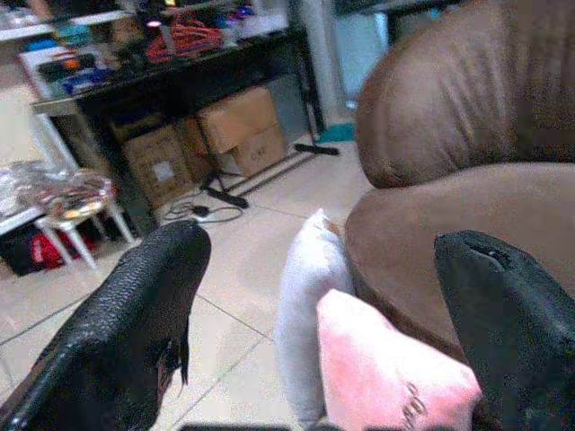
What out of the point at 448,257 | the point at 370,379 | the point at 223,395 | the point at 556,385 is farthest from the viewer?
the point at 223,395

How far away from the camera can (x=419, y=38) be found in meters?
0.786

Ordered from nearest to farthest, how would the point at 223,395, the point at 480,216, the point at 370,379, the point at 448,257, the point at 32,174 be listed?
the point at 448,257
the point at 370,379
the point at 480,216
the point at 223,395
the point at 32,174

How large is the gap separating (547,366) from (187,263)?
7.2 centimetres

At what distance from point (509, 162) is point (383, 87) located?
1.081ft

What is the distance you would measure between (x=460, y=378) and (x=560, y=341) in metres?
0.434

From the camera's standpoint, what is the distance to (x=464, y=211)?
620 mm

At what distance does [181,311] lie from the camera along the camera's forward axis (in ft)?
0.266

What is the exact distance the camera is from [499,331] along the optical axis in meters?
0.075

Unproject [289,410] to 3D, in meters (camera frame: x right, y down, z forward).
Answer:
(-0.004, 0.442, 0.826)

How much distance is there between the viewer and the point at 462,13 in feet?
2.570

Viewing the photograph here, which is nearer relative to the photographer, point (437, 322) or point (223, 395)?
point (437, 322)

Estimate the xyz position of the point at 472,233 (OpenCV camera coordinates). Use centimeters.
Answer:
(4.7, 0.5, 9.5)

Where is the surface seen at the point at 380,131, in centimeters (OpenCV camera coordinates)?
(18.5, -17.5, 76.3)

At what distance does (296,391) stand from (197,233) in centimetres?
76.8

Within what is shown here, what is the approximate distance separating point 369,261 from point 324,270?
0.080 metres

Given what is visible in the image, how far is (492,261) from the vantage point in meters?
0.076

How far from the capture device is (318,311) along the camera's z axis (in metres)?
0.626

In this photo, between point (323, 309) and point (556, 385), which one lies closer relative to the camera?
point (556, 385)

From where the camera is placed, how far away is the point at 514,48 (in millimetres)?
736

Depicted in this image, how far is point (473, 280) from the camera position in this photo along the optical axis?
8.3 centimetres

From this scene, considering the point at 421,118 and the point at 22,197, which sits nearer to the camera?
the point at 421,118
